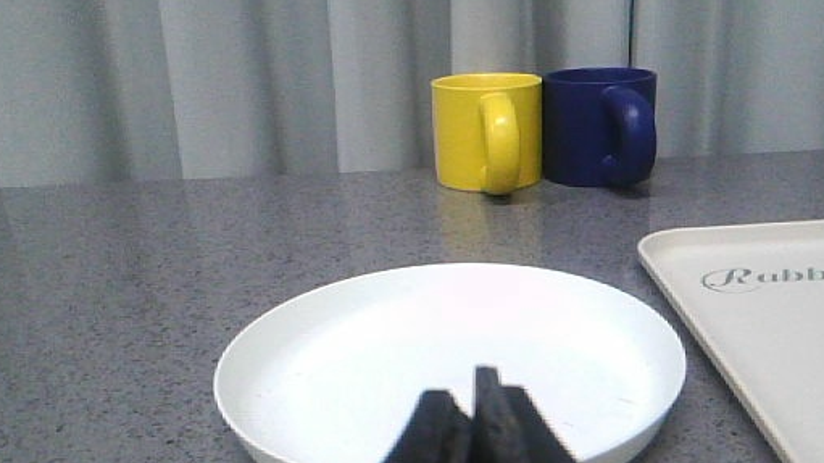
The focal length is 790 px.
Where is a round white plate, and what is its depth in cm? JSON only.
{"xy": [318, 384], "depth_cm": 33.9}
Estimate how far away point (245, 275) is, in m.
0.47
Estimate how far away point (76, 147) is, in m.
0.70
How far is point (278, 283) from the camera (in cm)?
45.7
